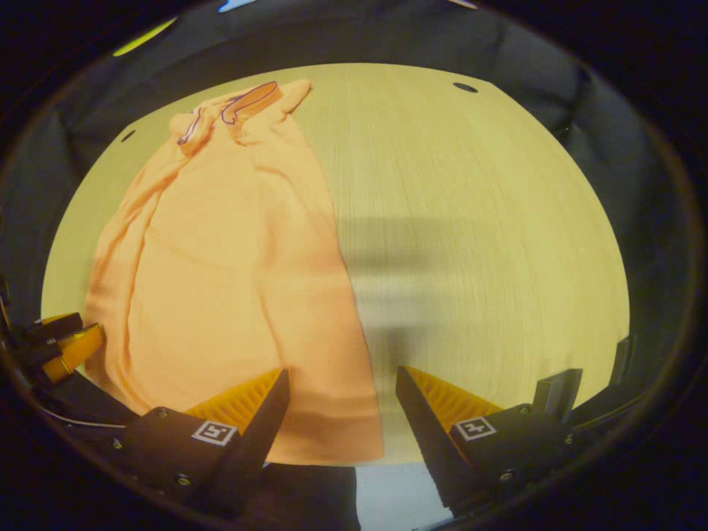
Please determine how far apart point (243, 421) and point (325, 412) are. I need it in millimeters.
77
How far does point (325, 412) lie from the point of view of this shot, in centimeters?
13.5
